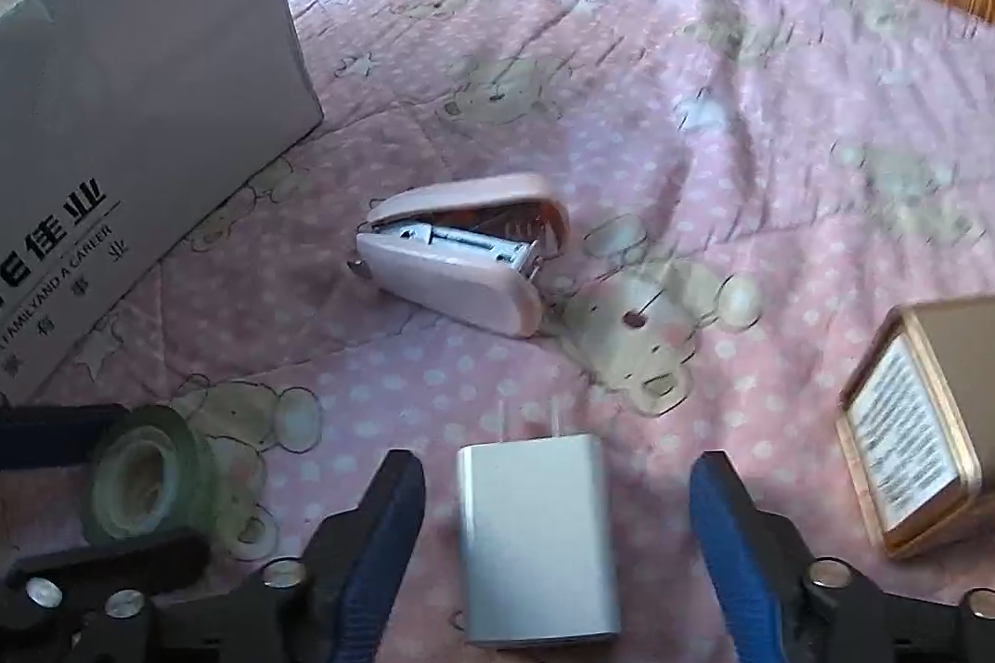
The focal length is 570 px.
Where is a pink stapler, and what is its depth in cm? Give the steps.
Position in the image: (465, 248)
Edge pixels: (438, 311), (480, 179)
Apparent size = √((480 - 438)² + (311 - 179)²) = 139 px
Physical size ≈ 4.0 cm
Distance from the camera = focal length × physical size / apparent size = 570 × 4.0 / 139 = 16.4 cm
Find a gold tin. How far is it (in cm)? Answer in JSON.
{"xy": [971, 407], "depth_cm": 8.7}
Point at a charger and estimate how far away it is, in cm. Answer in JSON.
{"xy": [533, 499], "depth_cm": 10.9}
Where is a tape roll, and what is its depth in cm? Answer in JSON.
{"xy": [156, 474], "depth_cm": 12.6}
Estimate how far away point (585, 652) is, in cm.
10.5
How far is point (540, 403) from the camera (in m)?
0.14
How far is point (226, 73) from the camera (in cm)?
17.7
